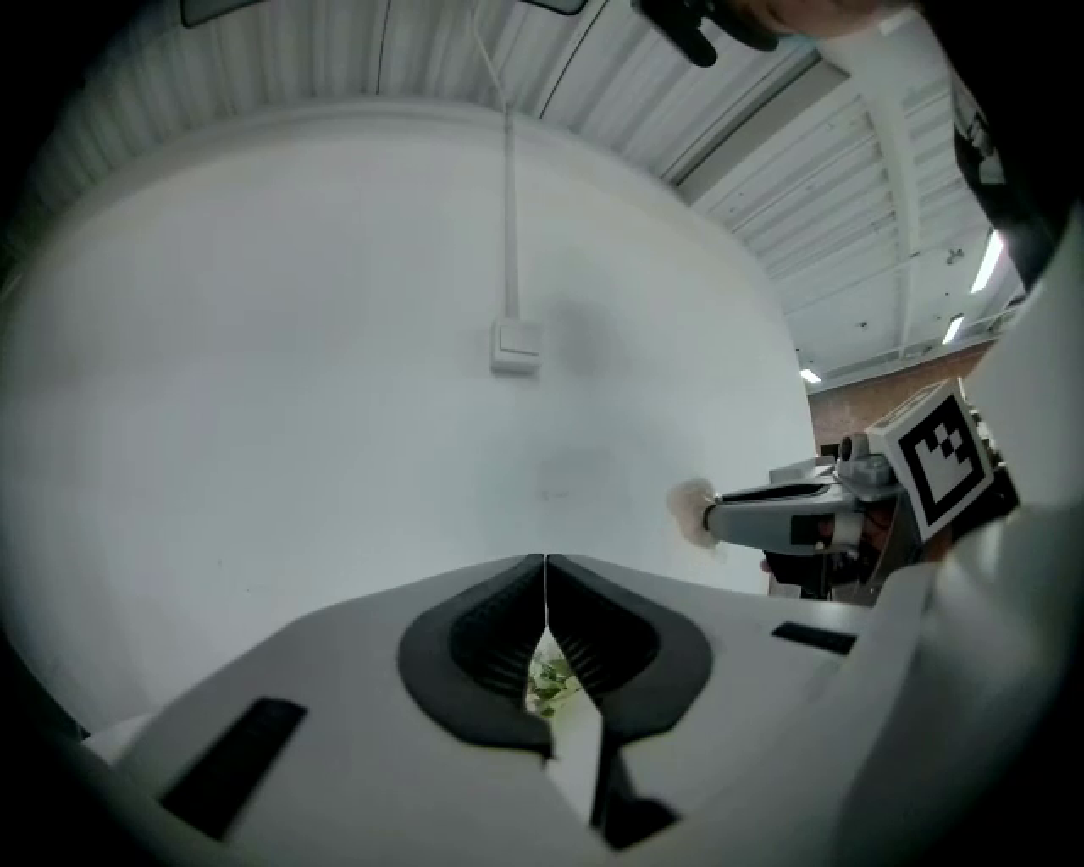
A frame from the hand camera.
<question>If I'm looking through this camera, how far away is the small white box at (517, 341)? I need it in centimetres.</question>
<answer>about 42 cm</answer>
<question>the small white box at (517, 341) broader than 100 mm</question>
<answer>no</answer>
